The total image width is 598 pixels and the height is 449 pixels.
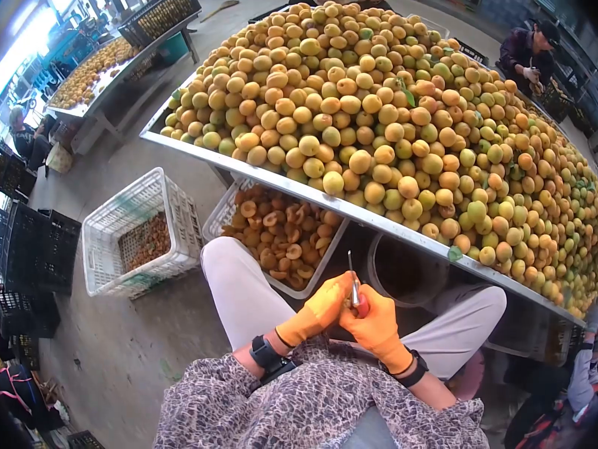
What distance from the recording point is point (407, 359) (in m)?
0.28

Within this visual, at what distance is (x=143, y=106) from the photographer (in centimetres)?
102.9

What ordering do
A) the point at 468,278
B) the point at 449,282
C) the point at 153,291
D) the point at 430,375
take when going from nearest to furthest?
the point at 430,375 < the point at 468,278 < the point at 449,282 < the point at 153,291

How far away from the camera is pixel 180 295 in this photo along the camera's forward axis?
82.4 cm

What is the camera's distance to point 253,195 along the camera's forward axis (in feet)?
2.27

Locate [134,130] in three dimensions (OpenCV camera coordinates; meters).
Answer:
(-1.030, -0.582, 1.071)

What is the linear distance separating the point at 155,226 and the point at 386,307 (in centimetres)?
98.1

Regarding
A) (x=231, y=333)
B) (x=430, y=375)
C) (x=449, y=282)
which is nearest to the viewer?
(x=430, y=375)

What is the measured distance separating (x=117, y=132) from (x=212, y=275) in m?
1.27

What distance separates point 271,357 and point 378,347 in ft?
0.53

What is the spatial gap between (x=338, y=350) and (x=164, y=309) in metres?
0.81

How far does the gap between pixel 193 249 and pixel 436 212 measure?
75.5 cm

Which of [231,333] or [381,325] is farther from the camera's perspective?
[231,333]

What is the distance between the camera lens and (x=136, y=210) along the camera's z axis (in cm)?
80.2

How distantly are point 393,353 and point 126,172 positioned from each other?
1.43 meters

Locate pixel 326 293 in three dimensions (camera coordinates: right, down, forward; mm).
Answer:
(41, 102, 330)

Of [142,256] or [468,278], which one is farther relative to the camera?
[142,256]

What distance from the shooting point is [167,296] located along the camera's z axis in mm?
821

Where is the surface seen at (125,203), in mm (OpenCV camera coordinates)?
(-706, -85, 735)

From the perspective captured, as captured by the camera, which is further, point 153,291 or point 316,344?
point 153,291

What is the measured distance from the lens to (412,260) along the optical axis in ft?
2.63

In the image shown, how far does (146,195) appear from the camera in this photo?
2.506 ft

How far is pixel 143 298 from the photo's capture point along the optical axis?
82.6 cm
